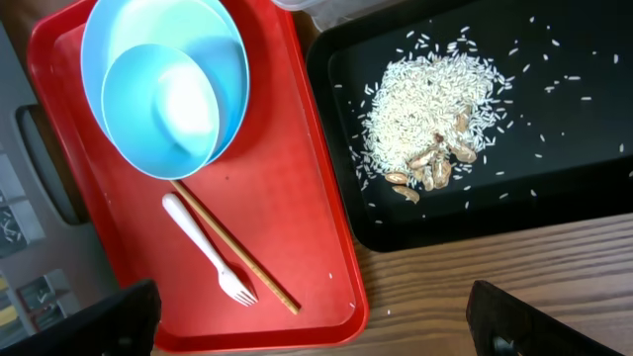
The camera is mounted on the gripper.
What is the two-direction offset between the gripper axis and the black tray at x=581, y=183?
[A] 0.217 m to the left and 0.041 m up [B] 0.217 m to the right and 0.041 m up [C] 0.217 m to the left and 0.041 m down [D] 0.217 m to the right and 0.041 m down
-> D
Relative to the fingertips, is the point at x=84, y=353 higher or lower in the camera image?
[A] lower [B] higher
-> A
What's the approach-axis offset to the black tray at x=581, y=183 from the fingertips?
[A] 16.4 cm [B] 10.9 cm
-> A
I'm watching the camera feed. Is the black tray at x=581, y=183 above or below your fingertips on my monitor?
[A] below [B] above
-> B
